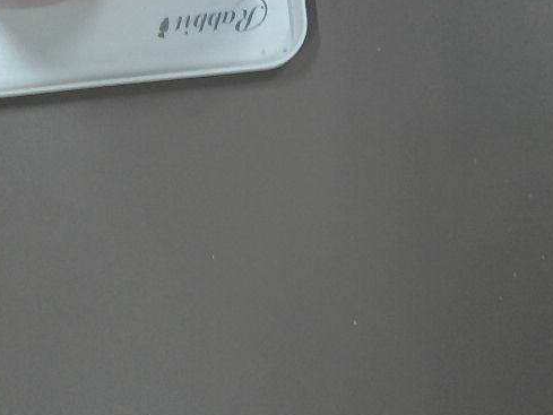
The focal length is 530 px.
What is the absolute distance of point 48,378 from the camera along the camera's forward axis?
39.1cm

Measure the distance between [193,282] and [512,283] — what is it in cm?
23.5

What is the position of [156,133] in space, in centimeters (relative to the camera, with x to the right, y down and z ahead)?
(-9.2, -5.7, 40.5)

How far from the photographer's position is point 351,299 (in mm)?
390

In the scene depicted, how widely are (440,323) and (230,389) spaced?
0.526 ft

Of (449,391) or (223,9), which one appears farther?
(223,9)

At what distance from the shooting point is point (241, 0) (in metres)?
0.41

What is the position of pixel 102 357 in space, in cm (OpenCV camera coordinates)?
(-12.8, 11.1, 39.1)

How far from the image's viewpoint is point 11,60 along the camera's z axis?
0.41 meters

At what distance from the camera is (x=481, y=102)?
400mm

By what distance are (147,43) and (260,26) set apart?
0.09 m

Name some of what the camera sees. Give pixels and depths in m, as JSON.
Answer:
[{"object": "white tray", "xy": [143, 42], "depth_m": 0.406}]

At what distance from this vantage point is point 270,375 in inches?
15.23

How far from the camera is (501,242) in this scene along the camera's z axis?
391 millimetres

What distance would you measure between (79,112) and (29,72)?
0.161ft

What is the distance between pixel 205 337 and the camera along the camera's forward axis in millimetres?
390
